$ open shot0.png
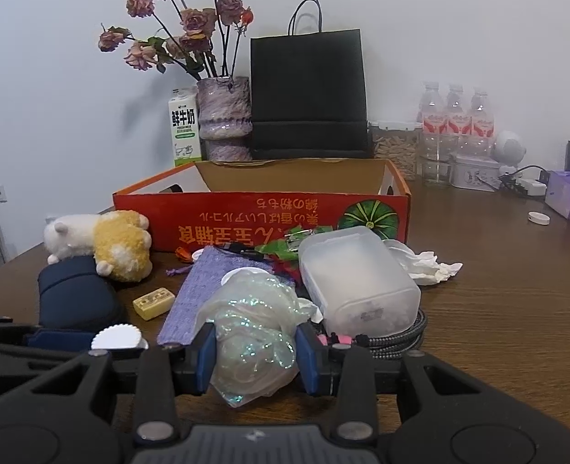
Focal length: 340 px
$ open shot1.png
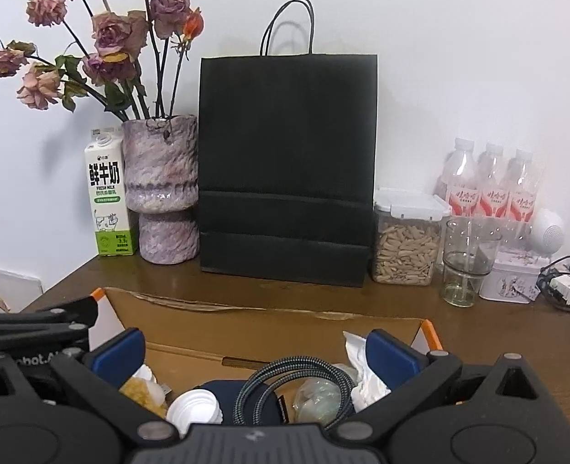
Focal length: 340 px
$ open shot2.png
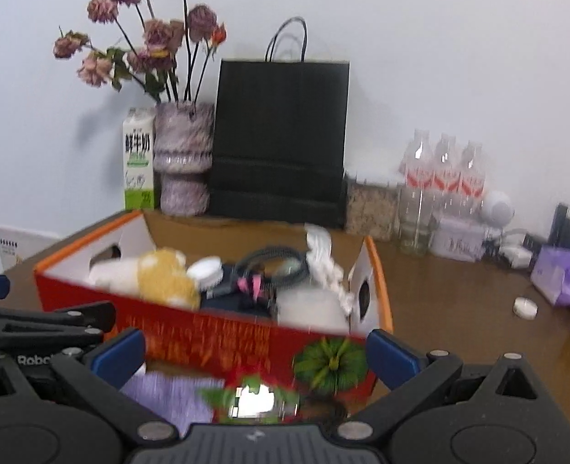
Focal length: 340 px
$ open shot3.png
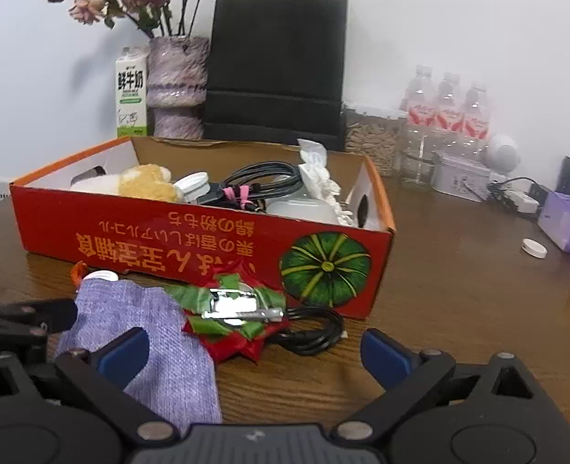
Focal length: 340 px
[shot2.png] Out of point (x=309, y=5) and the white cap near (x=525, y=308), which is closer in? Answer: the white cap near (x=525, y=308)
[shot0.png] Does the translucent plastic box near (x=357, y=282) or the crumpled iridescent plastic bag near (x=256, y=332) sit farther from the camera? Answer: the translucent plastic box
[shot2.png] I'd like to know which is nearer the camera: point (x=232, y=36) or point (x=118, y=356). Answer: point (x=118, y=356)
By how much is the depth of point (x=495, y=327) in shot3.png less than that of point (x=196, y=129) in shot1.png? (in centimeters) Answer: 27.2 cm
